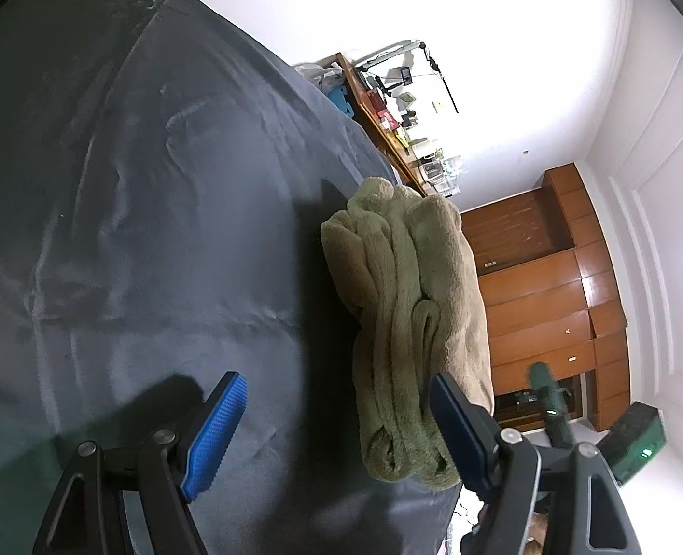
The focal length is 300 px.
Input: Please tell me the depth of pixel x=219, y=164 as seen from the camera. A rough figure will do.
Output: About 17 cm
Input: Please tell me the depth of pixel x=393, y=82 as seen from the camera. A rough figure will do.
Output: About 151 cm
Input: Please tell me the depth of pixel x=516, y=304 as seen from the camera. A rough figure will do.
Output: About 338 cm
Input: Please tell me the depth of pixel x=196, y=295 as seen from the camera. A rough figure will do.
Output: About 13 cm
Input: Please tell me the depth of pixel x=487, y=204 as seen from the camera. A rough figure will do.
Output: About 383 cm
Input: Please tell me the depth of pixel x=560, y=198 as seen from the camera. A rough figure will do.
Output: About 308 cm
